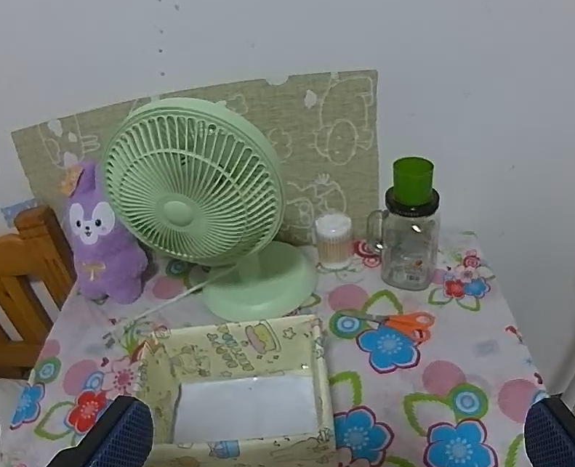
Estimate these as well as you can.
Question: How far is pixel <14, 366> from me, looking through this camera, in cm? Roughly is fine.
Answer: 92 cm

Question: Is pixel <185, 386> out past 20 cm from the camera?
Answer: yes

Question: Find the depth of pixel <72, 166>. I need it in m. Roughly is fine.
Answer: 0.68 m

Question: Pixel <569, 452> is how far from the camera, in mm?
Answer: 73 mm

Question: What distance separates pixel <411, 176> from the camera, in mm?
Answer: 535 mm

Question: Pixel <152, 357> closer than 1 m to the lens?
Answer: yes

